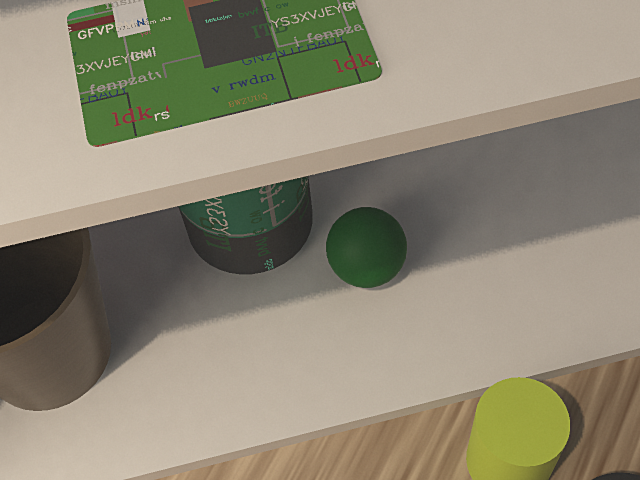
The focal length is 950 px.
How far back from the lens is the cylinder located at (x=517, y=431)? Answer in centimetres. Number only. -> 39.0
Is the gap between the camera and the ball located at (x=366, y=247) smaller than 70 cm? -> yes
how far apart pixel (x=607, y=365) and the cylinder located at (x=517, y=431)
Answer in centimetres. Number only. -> 9.0
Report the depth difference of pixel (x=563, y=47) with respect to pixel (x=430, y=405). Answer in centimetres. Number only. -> -17.2
